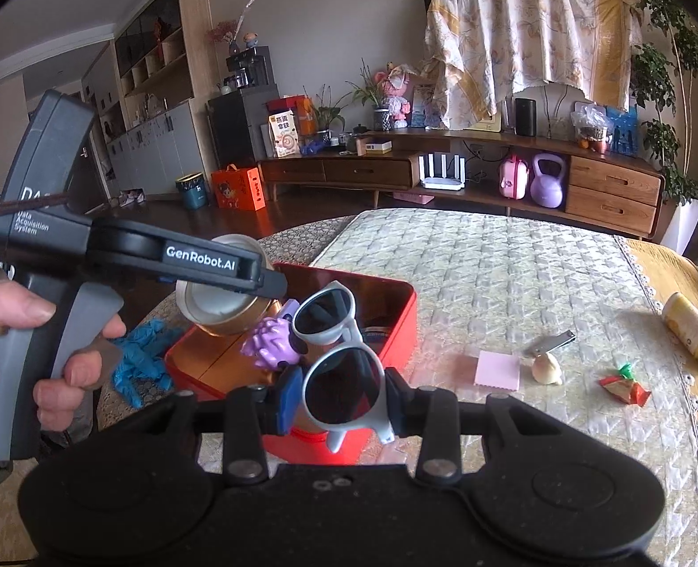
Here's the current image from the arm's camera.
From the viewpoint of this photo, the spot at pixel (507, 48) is 1.22 m away.
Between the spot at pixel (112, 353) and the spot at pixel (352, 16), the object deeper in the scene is the spot at pixel (352, 16).
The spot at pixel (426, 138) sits 1.70 m from the camera.
